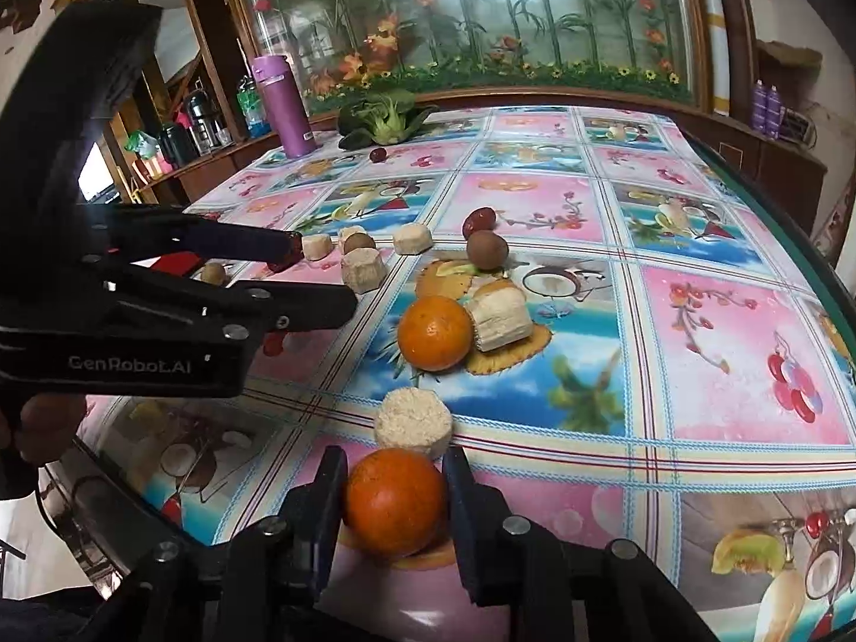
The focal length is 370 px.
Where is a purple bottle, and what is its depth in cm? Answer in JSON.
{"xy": [282, 108], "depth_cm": 53.0}
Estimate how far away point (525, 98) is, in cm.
98.2
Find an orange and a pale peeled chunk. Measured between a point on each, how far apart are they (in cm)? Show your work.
Orange: at (395, 503), depth: about 9.4 cm
Pale peeled chunk: at (413, 423), depth: about 12.8 cm
Difference across the image: about 1.8 cm
Depth difference = 12.8 - 9.4 = 3.4 cm
Straight-line distance = sqrt(difference across the image^2 + depth difference^2) = sqrt(1.8^2 + 3.4^2) = 3.8 cm
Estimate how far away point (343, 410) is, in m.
0.157
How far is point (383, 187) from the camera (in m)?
0.346
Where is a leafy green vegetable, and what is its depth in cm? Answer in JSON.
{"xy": [383, 117], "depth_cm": 45.5}
